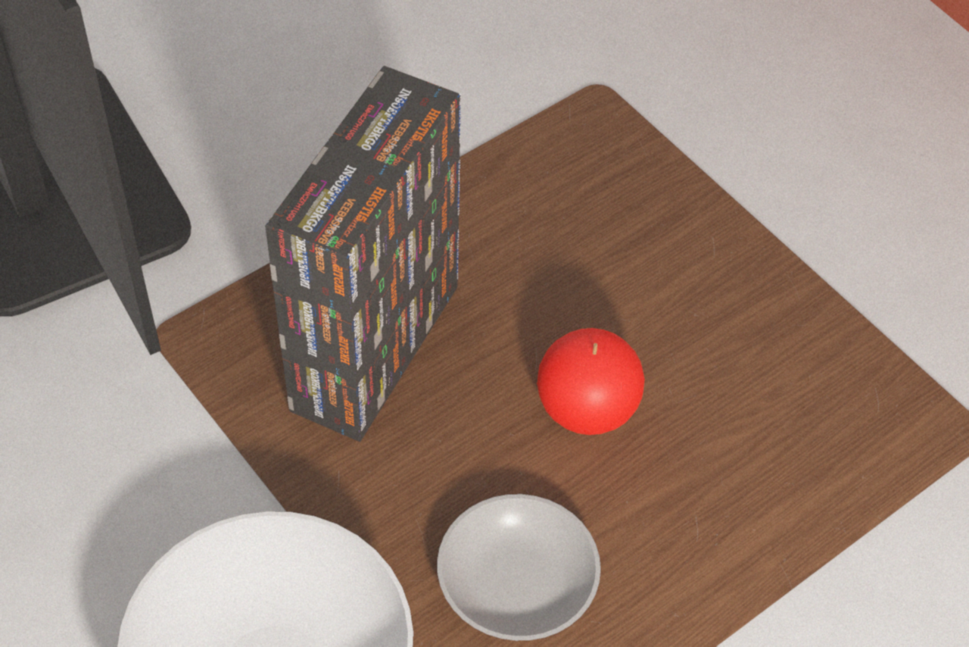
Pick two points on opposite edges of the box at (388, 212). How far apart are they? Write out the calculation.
Physical size ≈ 22.8 cm
Endpoints: (285, 377), (460, 98)
Apparent size = √((460 - 285)² + (377 - 98)²) = 329 px
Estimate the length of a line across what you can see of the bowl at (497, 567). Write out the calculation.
Physical size ≈ 10.7 cm
Endpoints: (437, 567), (599, 567)
Apparent size = 599 - 437 = 162 px
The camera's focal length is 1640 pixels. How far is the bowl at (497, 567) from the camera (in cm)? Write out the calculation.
Distance from the camera = focal length · physical size / apparent size = 1640 · 10.7 / 162 = 108.3 cm
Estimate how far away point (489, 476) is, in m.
1.147
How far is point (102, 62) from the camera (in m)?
1.378
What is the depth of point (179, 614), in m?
1.057
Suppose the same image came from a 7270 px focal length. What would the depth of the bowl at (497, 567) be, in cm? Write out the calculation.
Distance from the camera = focal length · physical size / apparent size = 7270 · 10.7 / 162 = 480.2 cm
